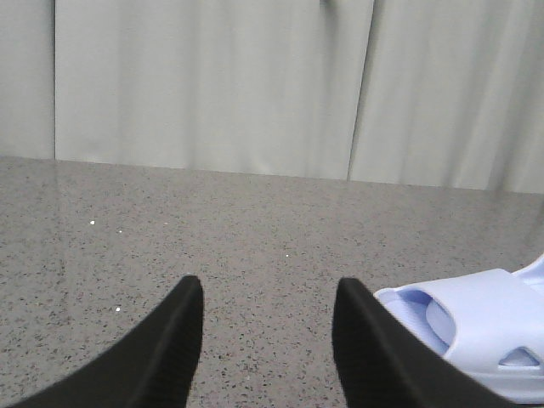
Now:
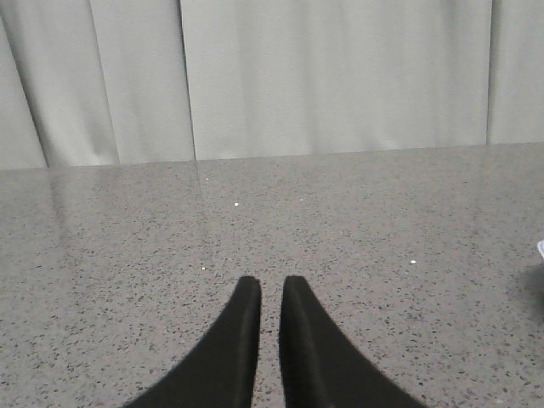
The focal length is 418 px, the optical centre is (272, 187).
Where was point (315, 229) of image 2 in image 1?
[174, 260]
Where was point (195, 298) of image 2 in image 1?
[21, 342]
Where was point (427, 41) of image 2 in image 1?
[307, 78]
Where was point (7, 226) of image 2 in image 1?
out of view
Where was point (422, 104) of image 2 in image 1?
[297, 135]
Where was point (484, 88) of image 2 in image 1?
[350, 130]
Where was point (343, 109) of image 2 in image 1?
[224, 128]
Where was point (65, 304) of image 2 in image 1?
out of view
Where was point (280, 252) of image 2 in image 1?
[132, 285]
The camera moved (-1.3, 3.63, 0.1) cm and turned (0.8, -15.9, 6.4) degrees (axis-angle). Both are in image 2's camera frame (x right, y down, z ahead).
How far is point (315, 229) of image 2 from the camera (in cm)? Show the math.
Match in image 1: (174, 260)
Lens distortion: small
With the camera's turn undone = (174, 260) rotated by (-0.8, 15.9, -6.4) degrees = (300, 268)
Disparity in y = 268 - 229 = 39 px
Pixels from centre = 268 - 187 = 81 px
Depth = (focal length · move down - pixels from centre · move ahead) / disparity = (418 · 3.63 - 81 · 0.1) / 39 = (1517.34 - 8.1) / 39 = 1509.24 / 39 = 38.7 cm
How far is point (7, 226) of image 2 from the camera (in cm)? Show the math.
Match in image 1: out of view, so can't triangulate
Depth by eye ≈ 44.9 cm
